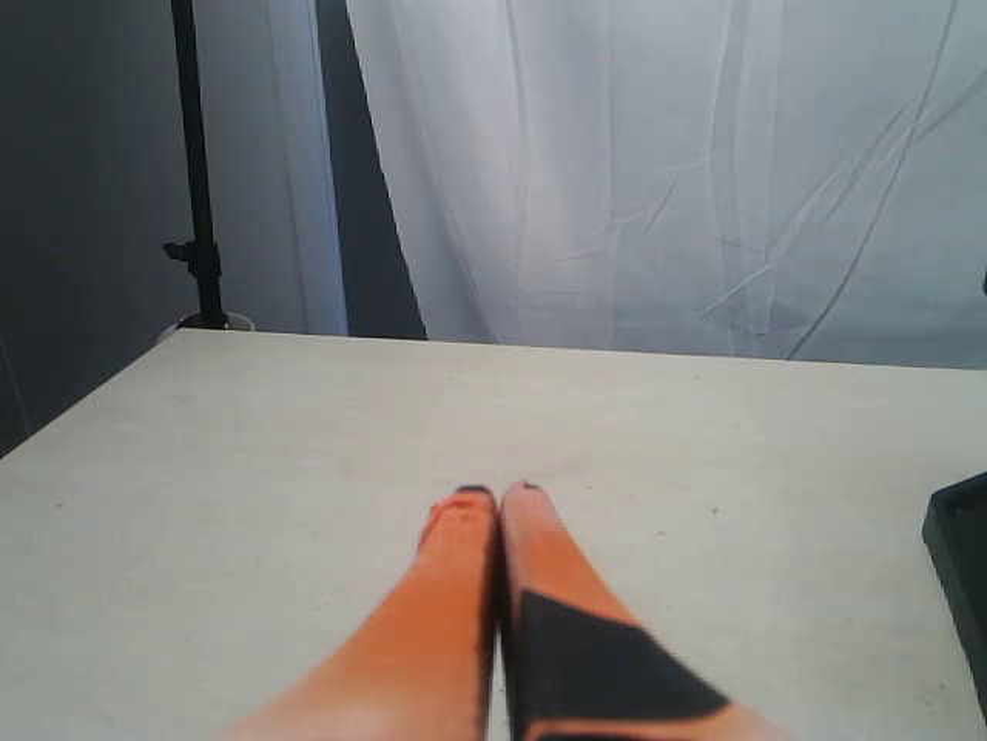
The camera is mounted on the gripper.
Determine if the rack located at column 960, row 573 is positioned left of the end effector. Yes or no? No
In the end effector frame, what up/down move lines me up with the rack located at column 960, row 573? Down by 7.5 in
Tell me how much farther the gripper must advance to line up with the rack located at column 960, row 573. 9.3 in
